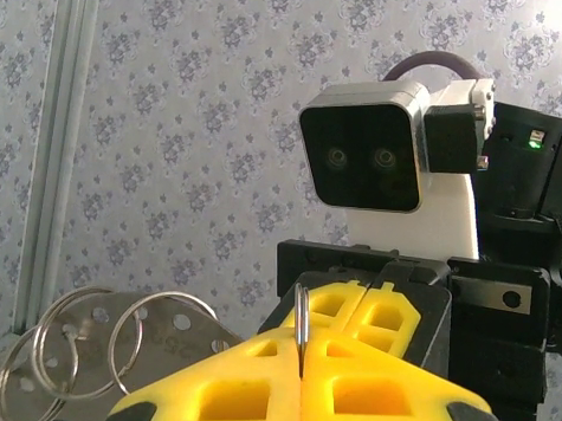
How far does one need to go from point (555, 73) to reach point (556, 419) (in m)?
0.513

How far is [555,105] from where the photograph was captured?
2.023 feet

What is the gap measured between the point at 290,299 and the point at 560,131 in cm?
16.2

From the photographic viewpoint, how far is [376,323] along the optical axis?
146mm

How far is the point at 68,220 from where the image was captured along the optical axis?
790mm

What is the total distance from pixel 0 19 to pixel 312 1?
16.37 inches

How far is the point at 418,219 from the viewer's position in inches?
7.05

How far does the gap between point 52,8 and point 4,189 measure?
277mm

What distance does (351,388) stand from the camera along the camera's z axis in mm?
73

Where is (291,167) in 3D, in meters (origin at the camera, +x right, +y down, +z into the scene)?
(0.016, -0.066, 0.702)

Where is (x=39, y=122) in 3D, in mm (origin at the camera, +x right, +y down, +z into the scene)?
(-375, -137, 719)

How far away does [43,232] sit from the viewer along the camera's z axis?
77.7 cm

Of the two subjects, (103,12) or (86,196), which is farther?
(86,196)

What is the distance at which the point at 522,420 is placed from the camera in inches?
6.21

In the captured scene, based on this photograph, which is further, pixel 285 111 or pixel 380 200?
pixel 285 111

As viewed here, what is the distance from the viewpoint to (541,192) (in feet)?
0.747

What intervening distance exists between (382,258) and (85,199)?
70.3cm

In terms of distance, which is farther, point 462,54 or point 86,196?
point 86,196

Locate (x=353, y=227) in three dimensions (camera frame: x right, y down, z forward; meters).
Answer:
(0.030, 0.007, 0.193)

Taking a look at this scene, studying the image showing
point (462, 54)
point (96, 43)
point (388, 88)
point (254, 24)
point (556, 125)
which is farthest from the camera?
point (96, 43)

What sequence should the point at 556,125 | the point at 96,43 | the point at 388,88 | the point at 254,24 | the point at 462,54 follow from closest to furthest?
the point at 388,88 → the point at 556,125 → the point at 462,54 → the point at 254,24 → the point at 96,43

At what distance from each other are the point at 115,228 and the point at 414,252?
0.677 m

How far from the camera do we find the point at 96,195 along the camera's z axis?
771 millimetres
